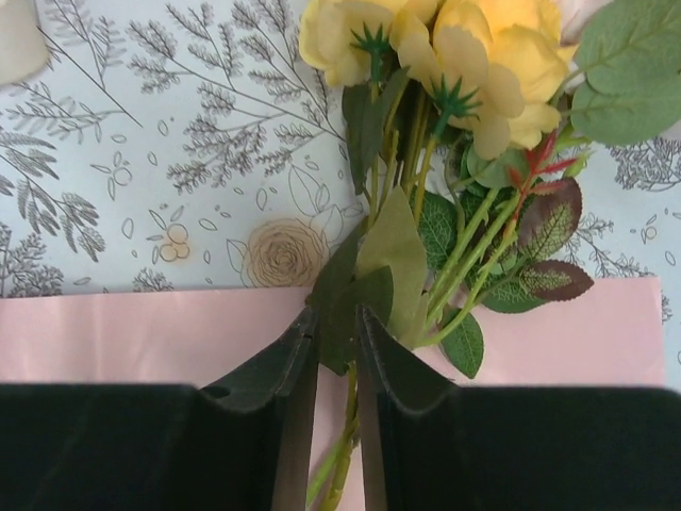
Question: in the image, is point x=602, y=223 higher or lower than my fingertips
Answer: Higher

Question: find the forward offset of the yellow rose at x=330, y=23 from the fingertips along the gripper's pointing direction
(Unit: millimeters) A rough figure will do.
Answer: About 89 mm

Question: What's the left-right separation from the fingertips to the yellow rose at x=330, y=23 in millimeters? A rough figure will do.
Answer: Left: 3 mm

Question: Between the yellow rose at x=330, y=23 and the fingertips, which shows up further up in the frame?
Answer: The yellow rose at x=330, y=23

